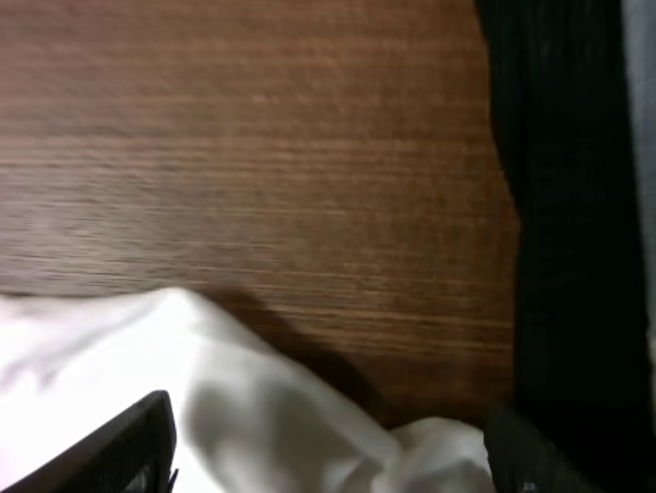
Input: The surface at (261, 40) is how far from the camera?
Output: approx. 0.13 meters
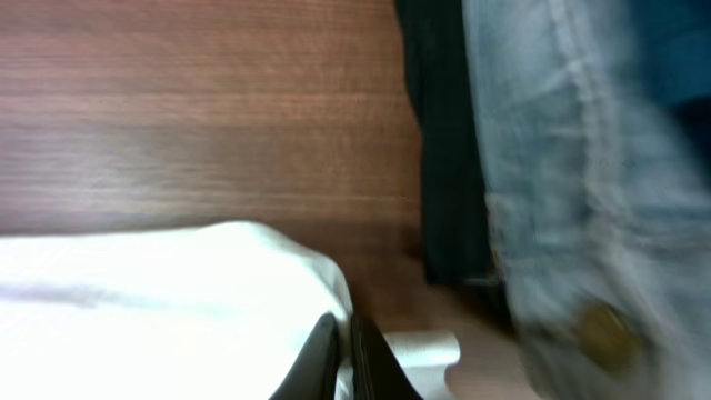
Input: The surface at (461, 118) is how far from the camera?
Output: approx. 0.13 meters
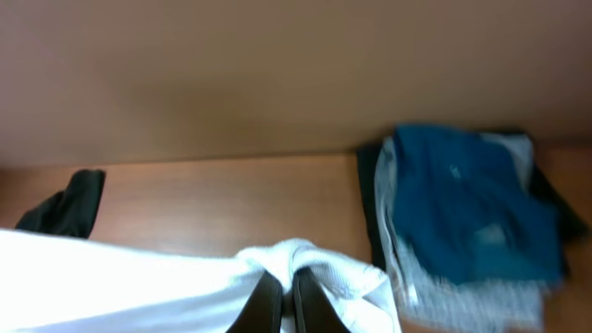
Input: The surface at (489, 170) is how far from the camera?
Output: approx. 0.41 meters
